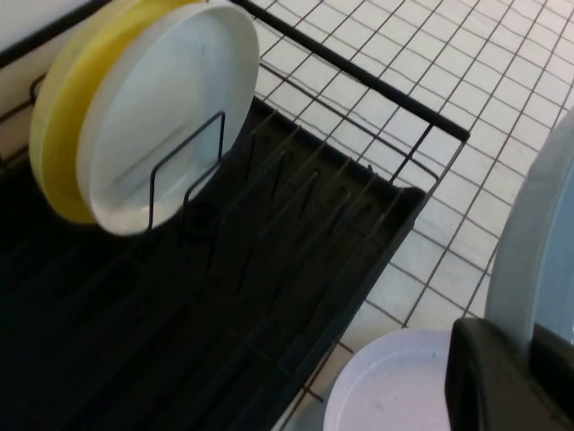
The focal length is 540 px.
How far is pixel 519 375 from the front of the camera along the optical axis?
0.291 ft

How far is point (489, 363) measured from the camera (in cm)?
9.3

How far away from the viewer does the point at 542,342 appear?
0.10 metres

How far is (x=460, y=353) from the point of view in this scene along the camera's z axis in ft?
0.36

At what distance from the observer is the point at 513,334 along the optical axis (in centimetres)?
10.3

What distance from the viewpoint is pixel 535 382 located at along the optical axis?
0.287 ft
